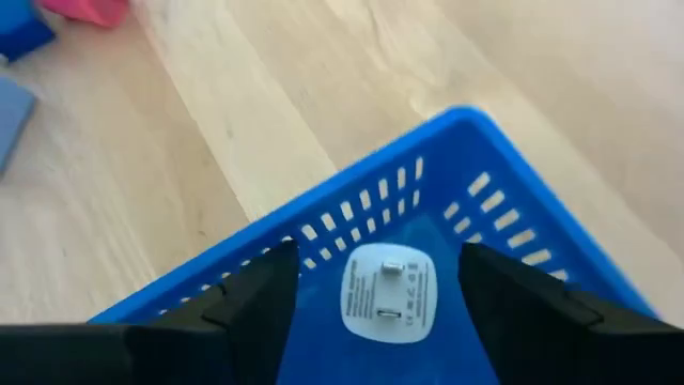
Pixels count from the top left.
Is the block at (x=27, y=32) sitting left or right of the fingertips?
left
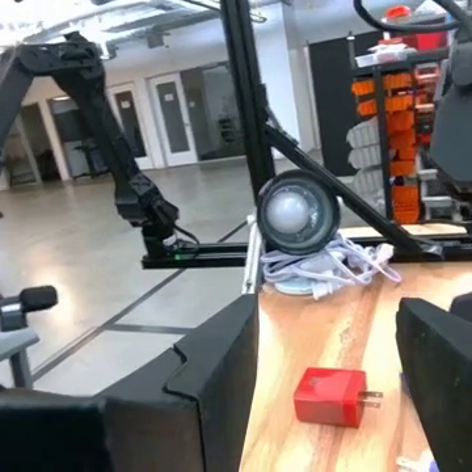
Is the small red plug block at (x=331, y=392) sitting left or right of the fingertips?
right
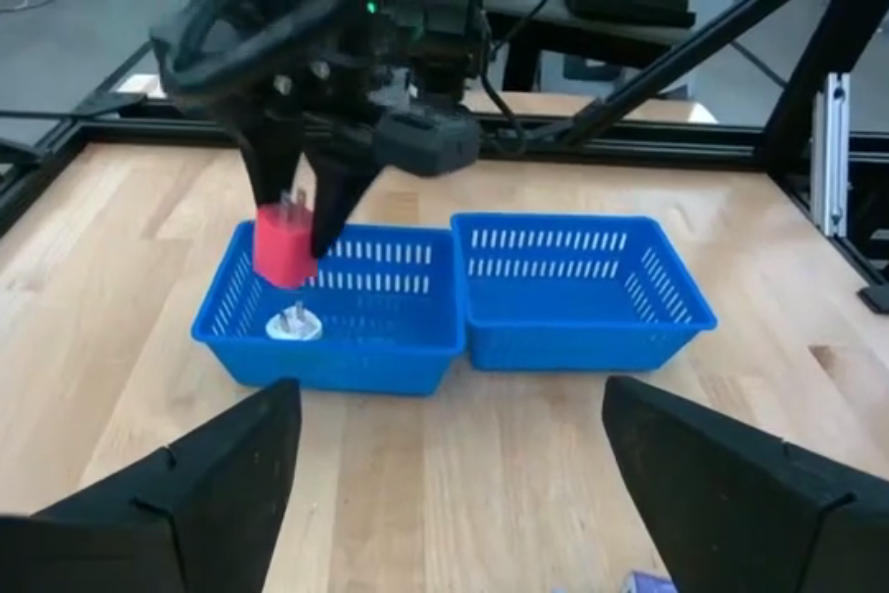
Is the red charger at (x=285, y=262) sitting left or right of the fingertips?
left
